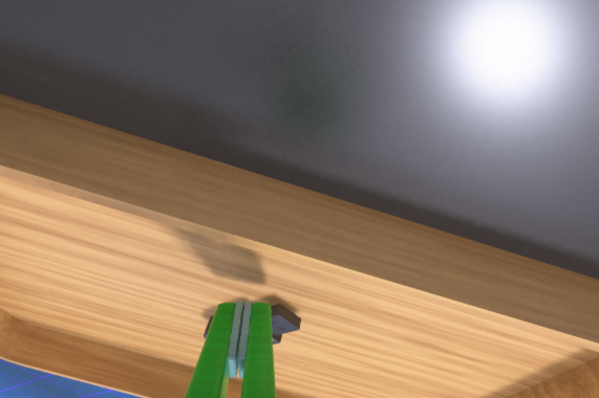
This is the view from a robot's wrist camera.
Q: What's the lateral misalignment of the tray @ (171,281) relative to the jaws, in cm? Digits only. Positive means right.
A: -2.9
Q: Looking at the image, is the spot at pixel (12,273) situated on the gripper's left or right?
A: left
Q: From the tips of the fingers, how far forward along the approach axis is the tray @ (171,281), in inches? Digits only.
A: 0.6
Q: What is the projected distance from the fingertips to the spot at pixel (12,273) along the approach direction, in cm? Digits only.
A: 3.1
